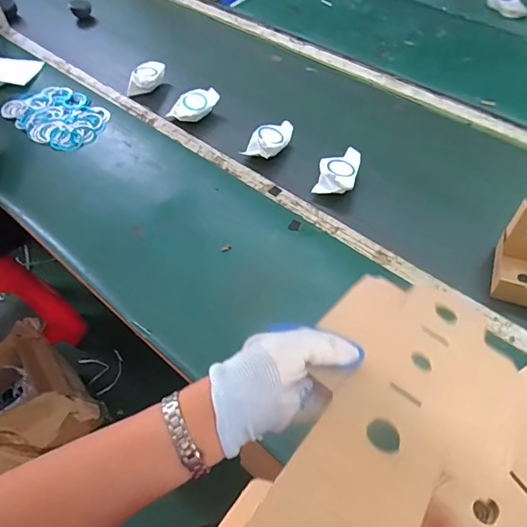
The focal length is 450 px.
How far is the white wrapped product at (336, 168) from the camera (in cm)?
88.4
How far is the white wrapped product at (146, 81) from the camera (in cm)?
110.5
